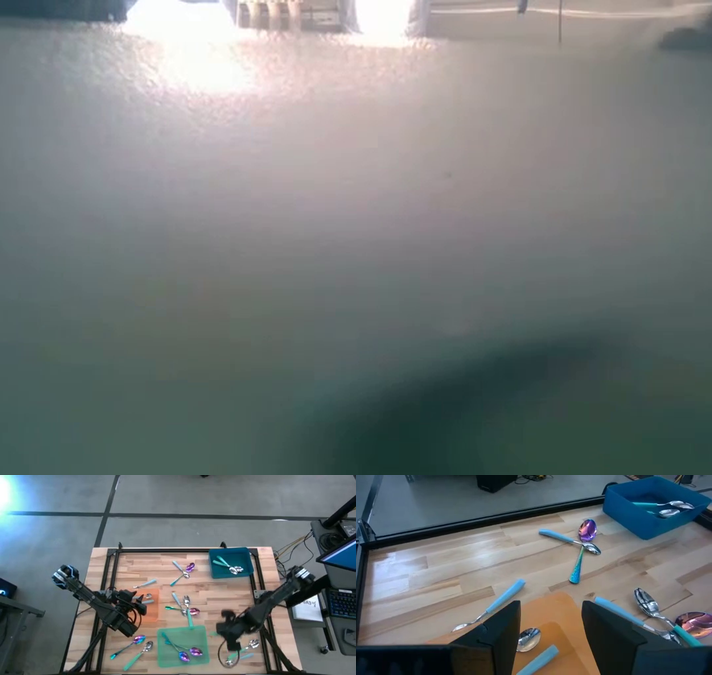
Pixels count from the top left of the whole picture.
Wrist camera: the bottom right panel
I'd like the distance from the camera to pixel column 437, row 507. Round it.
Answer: about 206 centimetres
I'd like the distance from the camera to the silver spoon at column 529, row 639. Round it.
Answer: about 26 centimetres
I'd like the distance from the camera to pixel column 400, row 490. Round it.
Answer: about 227 centimetres
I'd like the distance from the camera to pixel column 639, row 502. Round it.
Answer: about 60 centimetres
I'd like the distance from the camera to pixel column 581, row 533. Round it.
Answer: about 44 centimetres
